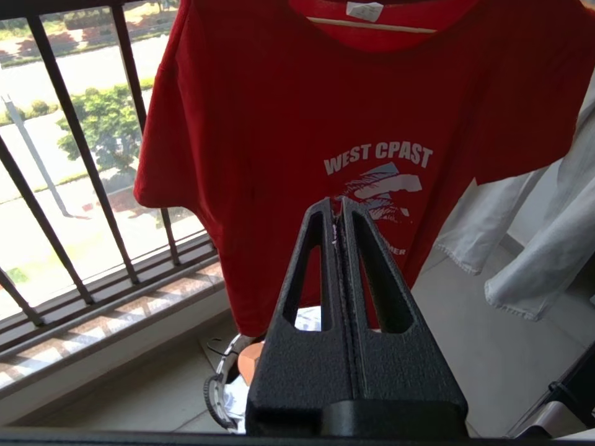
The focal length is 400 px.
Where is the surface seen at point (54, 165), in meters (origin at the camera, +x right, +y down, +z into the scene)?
(-0.417, -0.099, 0.713)

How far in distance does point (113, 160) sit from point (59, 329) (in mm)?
399

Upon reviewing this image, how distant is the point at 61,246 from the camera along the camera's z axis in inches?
31.91

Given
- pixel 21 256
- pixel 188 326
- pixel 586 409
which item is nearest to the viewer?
pixel 586 409

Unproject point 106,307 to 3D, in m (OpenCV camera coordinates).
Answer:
(-0.432, 0.193, 0.934)

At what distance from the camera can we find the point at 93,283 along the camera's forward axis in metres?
0.94

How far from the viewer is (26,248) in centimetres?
77.9

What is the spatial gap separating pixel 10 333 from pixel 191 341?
430 mm

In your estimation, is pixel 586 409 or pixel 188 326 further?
pixel 188 326

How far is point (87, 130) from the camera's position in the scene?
2.333 ft

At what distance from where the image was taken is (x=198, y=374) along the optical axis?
1.09 meters

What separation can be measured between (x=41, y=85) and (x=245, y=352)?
632 millimetres

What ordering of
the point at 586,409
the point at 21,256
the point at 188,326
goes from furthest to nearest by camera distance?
the point at 188,326
the point at 21,256
the point at 586,409

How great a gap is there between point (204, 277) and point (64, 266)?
34.4 centimetres

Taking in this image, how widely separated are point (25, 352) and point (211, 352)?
0.43 m

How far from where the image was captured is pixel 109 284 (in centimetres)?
95.0

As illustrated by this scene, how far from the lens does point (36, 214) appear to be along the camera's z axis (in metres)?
0.74

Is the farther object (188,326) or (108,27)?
(188,326)

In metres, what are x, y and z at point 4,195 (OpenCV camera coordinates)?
(-0.491, -0.046, 0.695)

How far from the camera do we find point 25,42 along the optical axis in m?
0.58

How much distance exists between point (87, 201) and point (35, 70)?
268 mm

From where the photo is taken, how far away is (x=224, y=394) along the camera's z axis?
34.29 inches

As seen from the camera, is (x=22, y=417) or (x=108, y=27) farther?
(x=22, y=417)
